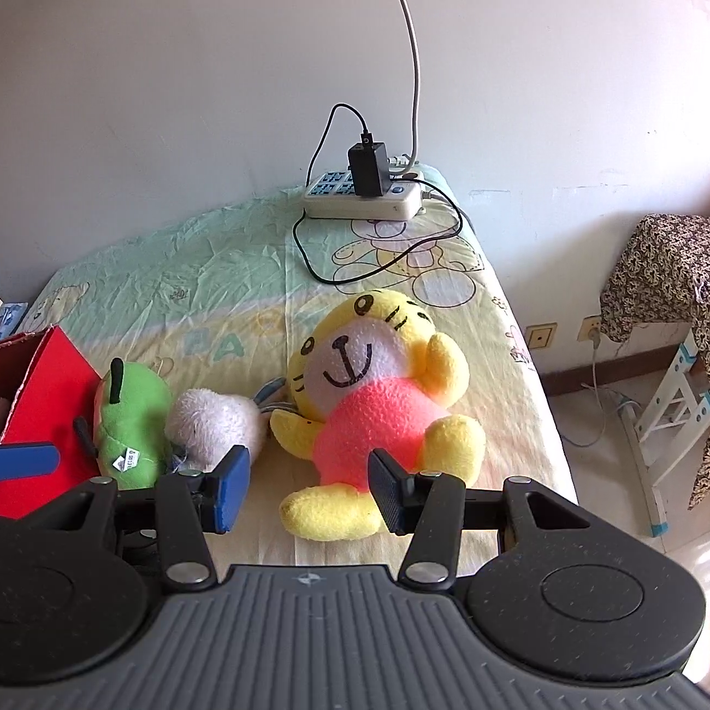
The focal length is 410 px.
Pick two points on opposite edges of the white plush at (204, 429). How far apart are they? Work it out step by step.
Real size ≈ 7.4 cm
Endpoints: (165, 425), (264, 437)
Size in pixels = √((264 − 165)² + (437 − 425)²) = 100 px
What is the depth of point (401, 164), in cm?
58.7
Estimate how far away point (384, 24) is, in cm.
44.2
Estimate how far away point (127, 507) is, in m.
0.084
